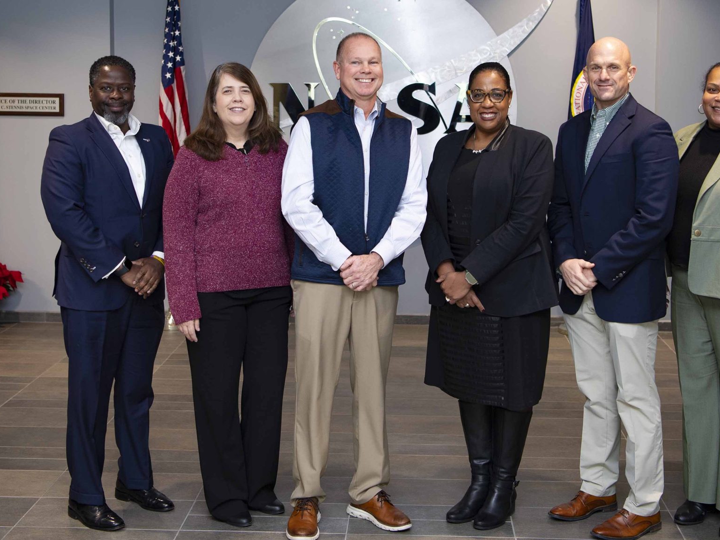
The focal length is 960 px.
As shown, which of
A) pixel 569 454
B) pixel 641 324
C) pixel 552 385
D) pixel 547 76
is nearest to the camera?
pixel 641 324

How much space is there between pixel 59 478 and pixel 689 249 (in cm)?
255

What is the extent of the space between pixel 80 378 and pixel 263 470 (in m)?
0.71

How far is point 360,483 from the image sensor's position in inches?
134

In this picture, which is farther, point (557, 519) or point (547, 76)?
point (547, 76)

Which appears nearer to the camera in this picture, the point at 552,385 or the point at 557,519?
the point at 557,519

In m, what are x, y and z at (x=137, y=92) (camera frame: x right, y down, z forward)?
(-1.60, -1.28, 6.98)

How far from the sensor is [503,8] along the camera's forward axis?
6806mm

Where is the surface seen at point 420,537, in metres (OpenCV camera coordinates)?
(0.21, 0.91, 3.27)

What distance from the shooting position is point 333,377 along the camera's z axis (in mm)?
3318

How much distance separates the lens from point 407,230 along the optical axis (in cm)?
321

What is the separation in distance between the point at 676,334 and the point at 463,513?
986 mm

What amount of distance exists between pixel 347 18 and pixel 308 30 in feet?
0.94

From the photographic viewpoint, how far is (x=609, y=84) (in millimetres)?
3169

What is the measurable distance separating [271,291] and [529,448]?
1.58 meters

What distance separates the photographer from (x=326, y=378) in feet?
10.8

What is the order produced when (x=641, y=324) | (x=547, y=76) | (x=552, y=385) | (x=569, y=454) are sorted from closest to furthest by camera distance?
(x=641, y=324) < (x=569, y=454) < (x=552, y=385) < (x=547, y=76)

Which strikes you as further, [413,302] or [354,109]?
[413,302]

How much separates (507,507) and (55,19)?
16.7ft

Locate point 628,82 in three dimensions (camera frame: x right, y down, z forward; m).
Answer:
(0.91, -0.64, 3.25)

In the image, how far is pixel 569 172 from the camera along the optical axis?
3.30 meters

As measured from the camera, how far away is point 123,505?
3.58 m

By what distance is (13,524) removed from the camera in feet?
11.2
